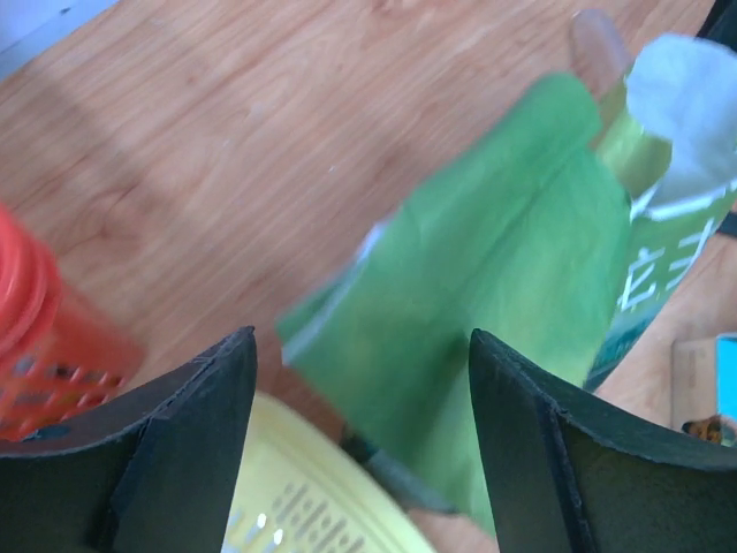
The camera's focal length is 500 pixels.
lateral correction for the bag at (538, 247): right
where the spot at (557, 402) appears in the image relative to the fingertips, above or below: below
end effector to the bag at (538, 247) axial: 3.1 cm
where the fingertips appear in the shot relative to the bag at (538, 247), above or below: below
